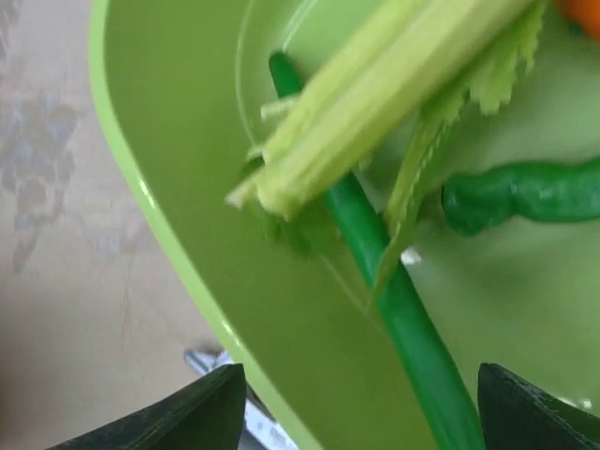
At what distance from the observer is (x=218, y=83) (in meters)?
0.232

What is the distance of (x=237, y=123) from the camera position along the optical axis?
234 mm

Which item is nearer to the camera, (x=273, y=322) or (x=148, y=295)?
(x=273, y=322)

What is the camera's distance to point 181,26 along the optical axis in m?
0.213

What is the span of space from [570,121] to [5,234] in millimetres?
343

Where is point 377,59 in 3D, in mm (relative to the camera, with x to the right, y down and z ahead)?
(22, -46, 146)

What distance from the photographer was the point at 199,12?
215 mm

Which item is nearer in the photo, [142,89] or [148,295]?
[142,89]

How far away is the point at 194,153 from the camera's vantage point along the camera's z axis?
21.3cm

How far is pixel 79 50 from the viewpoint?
0.322 meters

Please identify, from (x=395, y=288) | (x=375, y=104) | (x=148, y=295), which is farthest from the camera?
(x=148, y=295)

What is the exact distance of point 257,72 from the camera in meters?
0.241

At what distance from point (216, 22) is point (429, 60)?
0.380 ft

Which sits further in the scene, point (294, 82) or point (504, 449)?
point (294, 82)

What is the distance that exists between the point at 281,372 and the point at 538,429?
0.105 metres

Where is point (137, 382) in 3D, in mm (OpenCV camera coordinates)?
(-93, 91, 316)

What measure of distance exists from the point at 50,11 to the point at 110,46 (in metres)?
0.165

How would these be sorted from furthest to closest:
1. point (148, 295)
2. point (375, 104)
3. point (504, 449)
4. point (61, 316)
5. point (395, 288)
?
point (61, 316)
point (148, 295)
point (395, 288)
point (375, 104)
point (504, 449)

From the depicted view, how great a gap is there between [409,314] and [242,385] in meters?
0.065

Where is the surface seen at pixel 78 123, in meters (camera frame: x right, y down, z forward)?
(-0.127, -0.059, 0.327)

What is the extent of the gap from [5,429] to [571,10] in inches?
16.36

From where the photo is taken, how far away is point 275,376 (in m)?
0.177

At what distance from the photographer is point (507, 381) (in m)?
0.115
